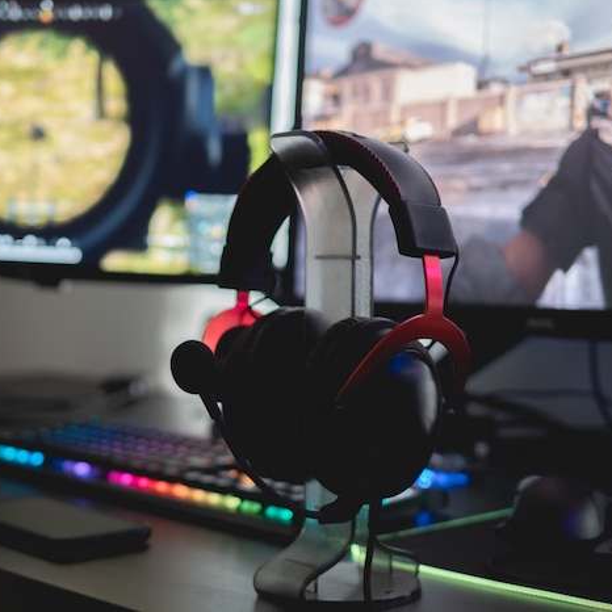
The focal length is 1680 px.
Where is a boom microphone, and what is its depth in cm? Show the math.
Location: (202, 386)
Opposite edges: (172, 351), (327, 523)
Apparent span = sqrt((327 - 172)^2 + (523 - 351)^2) = 232 px
Physical span ≈ 12.7 cm
Distance from the camera = focal length * physical span / apparent span = 1680 * 12.7 / 232 = 92.0 cm
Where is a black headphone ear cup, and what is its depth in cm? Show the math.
Location: (369, 413)
Opposite edges: (367, 318), (373, 499)
Apparent span = sqrt((373 - 367)^2 + (499 - 318)^2) = 181 px
Physical span ≈ 9.6 cm
Distance from the camera = focal length * physical span / apparent span = 1680 * 9.6 / 181 = 89.1 cm
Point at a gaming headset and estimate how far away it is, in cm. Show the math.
Location: (321, 363)
Opposite edges: (318, 518), (339, 131)
Apparent span = sqrt((339 - 318)^2 + (518 - 131)^2) = 388 px
Physical span ≈ 20.9 cm
Distance from the camera = focal length * physical span / apparent span = 1680 * 20.9 / 388 = 90.5 cm
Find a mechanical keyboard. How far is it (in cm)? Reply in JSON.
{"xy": [155, 476], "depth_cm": 121.4}
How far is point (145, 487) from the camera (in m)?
1.21
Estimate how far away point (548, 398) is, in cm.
151.5
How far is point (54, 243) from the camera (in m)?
1.60
